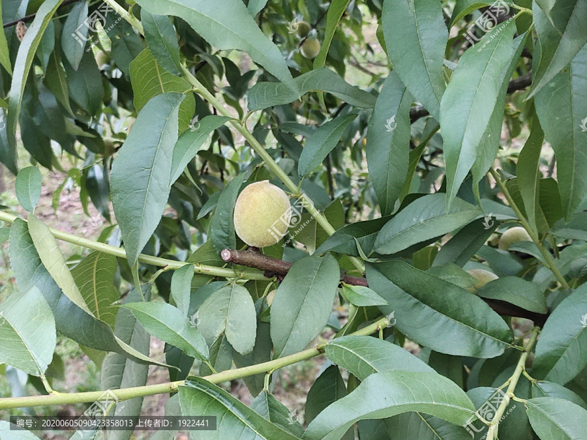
**How much does the green leaf at pixel 473,102 measure along its longest side?
Options: 4.9 cm | 9.7 cm | 19.2 cm | 2.5 cm**
9.7 cm

**To pick up the unripe green peach at pixel 261,214, how wide is it across?
Options: 7.2 cm | 3.8 cm**
3.8 cm

**Which of the unripe green peach at pixel 261,214 or the green leaf at pixel 473,102 is the shorter distance from the camera?
Options: the unripe green peach | the green leaf**
the green leaf

**how far apart the green leaf at pixel 473,102 and the unripe green peach at pixel 261,214
Options: 17.3 cm | 25.7 cm**
17.3 cm

